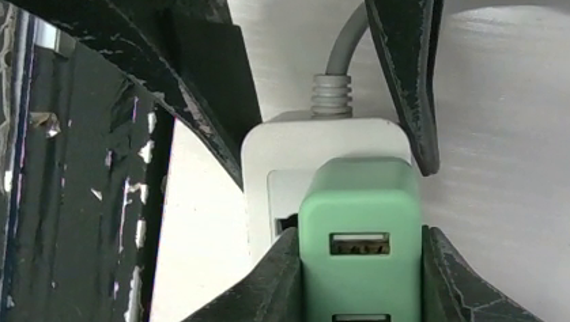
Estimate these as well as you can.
Seen from the camera, of the point at (313, 223) and the point at (135, 242) the further one is the point at (135, 242).
From the lens, the point at (196, 208) is about 24.5 centimetres away.
The point at (342, 205) has a depth from the camera of 11.9 centimetres.
